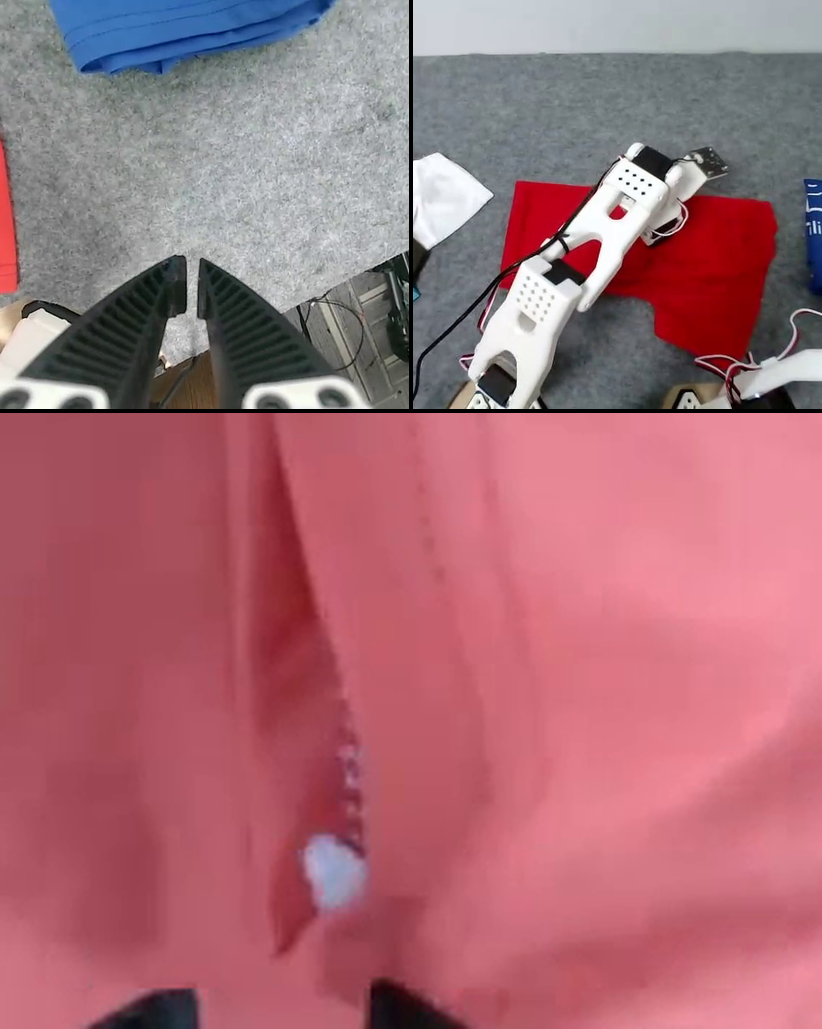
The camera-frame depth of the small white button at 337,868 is 15.0 cm.
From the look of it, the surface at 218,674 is 14.1 cm from the camera.
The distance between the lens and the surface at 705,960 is 14.8 cm.
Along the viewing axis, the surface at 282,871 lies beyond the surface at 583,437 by 2.2 cm.
